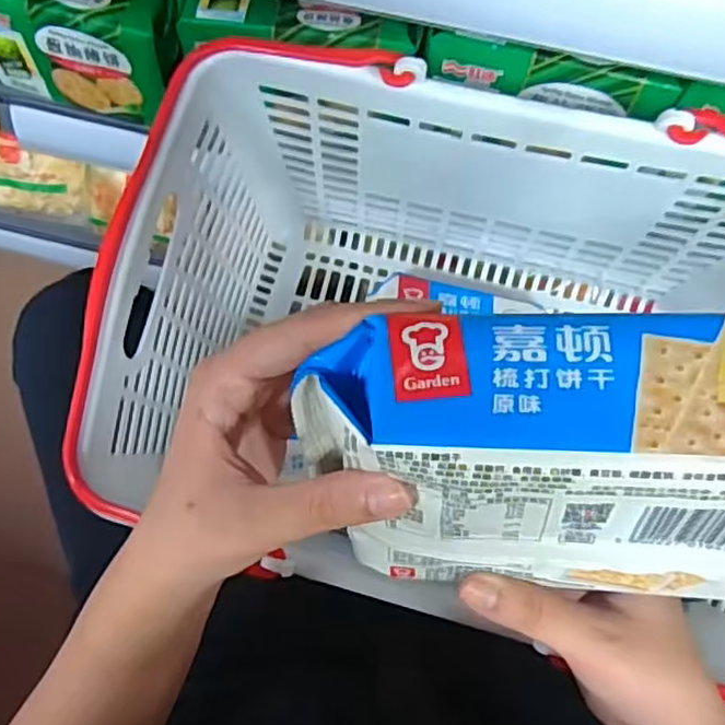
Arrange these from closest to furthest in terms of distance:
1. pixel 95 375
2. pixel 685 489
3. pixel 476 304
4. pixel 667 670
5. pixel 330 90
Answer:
pixel 685 489, pixel 667 670, pixel 95 375, pixel 330 90, pixel 476 304

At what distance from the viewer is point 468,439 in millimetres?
195

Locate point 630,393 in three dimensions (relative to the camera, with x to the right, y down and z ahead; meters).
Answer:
(0.070, 0.009, 0.198)

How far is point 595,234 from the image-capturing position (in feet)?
1.830

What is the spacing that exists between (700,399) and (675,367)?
11mm

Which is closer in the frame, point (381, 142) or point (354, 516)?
point (354, 516)

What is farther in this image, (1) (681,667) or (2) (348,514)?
(1) (681,667)

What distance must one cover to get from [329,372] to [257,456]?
0.071 metres

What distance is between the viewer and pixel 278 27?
1.646 feet

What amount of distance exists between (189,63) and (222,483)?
0.312 m

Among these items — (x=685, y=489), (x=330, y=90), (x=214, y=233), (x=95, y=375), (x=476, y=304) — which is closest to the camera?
(x=685, y=489)

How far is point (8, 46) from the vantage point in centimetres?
54.8

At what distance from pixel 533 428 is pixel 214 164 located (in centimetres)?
38.1

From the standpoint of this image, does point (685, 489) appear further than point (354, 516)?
No

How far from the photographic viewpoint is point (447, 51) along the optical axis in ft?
1.689

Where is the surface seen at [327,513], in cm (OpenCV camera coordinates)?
(-1.1, 4.6, 21.3)

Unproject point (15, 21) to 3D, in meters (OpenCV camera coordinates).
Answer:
(-0.255, -0.249, 0.518)

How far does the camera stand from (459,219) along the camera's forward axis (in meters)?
0.584

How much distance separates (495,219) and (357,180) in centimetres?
11.1

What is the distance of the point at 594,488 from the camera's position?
0.642 ft

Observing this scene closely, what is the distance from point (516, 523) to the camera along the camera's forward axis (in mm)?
218

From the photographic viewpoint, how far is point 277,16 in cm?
50.3

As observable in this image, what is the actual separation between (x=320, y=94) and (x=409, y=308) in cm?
30.0
